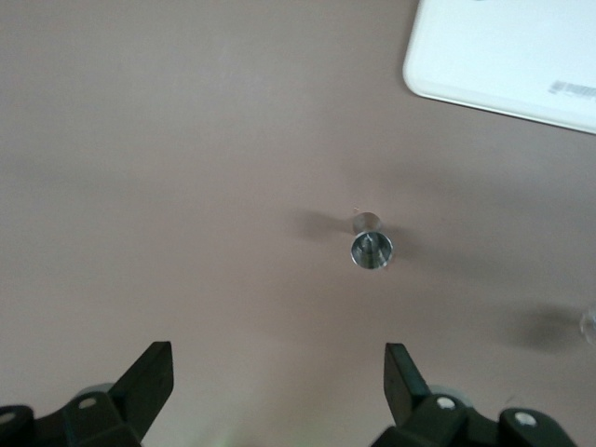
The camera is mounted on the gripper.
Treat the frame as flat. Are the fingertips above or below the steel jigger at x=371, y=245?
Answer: Below.
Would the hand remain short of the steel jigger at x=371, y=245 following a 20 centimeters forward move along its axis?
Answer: Yes.
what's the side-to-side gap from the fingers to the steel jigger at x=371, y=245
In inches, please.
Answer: 3.6 to the right
